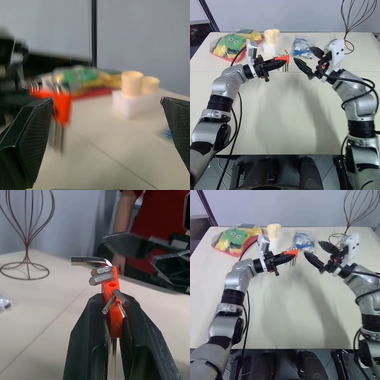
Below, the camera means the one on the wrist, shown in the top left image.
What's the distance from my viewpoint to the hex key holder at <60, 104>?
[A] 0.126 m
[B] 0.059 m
A
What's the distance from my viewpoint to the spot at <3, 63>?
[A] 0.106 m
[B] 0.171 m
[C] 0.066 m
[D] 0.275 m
B
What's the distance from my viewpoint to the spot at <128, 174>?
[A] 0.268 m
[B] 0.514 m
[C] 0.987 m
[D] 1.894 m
A
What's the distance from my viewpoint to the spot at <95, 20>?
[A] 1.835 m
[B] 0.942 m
B
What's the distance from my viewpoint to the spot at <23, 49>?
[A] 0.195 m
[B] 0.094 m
A
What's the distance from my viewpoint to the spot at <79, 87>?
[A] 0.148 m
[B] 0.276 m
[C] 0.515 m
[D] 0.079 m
C
